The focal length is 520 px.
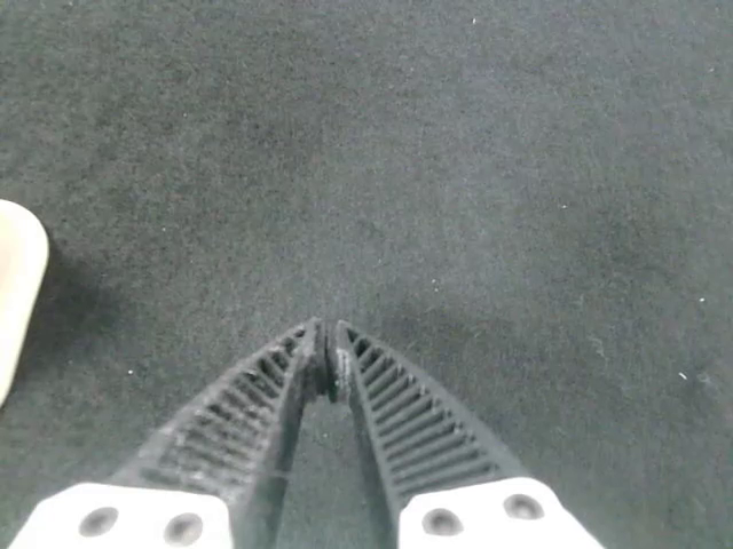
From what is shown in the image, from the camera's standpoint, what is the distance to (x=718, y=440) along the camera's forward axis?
0.167 metres

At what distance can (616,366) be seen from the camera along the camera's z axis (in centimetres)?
17.1

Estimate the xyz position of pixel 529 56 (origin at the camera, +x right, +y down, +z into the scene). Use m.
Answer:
(0.066, -0.081, 0.203)

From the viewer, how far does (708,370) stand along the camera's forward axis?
0.569 feet

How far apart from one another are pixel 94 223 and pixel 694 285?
20.4 centimetres

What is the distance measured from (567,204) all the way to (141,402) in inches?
6.13

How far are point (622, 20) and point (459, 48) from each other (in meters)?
0.071

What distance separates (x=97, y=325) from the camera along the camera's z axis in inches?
6.32

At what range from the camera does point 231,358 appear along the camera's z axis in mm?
160

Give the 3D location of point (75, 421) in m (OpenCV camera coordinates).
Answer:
(-0.083, 0.046, 0.152)

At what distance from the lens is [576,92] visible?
0.200 meters

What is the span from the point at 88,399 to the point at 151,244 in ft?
0.166

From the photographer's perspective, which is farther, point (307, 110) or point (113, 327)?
point (307, 110)

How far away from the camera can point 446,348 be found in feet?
0.550

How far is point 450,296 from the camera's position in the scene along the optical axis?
17.3 cm

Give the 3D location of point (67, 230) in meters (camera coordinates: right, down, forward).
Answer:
(-0.094, -0.011, 0.168)

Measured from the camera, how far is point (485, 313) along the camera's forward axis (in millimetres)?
172

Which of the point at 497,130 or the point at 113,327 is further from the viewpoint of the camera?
the point at 497,130

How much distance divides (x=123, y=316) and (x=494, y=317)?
11.8cm

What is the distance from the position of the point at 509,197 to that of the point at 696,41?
0.367 feet
